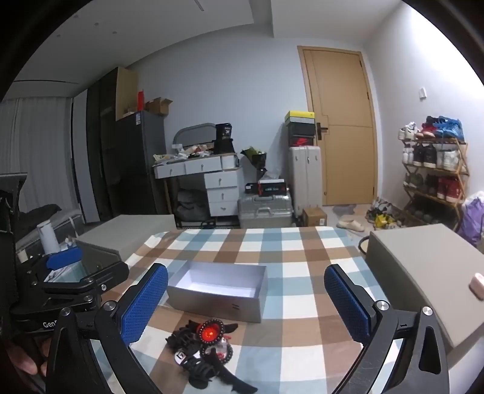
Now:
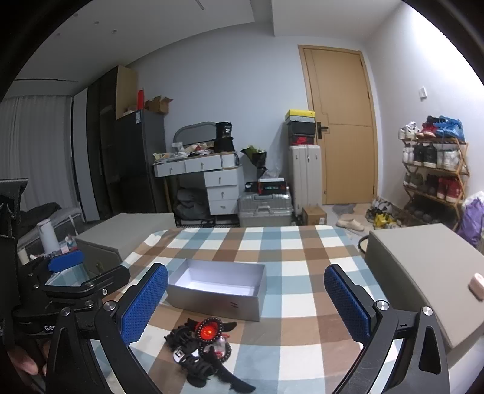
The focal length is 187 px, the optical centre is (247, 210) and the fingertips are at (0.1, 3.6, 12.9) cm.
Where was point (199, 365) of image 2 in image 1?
[200, 367]
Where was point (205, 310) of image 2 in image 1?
[206, 312]
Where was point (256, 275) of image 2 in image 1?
[257, 276]
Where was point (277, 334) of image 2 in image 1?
[278, 335]
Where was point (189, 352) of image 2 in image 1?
[191, 354]
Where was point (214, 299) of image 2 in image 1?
[215, 300]
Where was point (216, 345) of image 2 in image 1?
[217, 347]
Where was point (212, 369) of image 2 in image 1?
[214, 371]
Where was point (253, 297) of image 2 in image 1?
[254, 299]
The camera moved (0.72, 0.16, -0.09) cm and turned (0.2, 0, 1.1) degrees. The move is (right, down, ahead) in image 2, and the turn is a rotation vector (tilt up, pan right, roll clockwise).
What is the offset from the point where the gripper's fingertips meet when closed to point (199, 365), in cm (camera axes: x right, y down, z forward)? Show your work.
Same point in image 1: (200, 367)
Lens distortion: too large to triangulate
Depth by eye ≈ 17.0 cm
Right of the camera ≈ -6.1 cm
Down from the camera ≈ 19.7 cm
Offset = (right, down, depth) − fingertips = (-6.1, 19.7, 17.0) − (0.1, 3.6, 12.9) = (-6.2, 16.1, 4.1) cm
Between the fingers? no
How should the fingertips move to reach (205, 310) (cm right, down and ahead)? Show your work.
Same point in image 1: (206, 312)
Lens distortion: too large to triangulate
Depth by eye ≈ 30.6 cm
Right of the camera ≈ -7.8 cm
Down from the camera ≈ 18.6 cm
Offset = (right, down, depth) − fingertips = (-7.8, 18.6, 30.6) − (0.1, 3.6, 12.9) = (-7.9, 15.0, 17.7) cm
Between the fingers? no
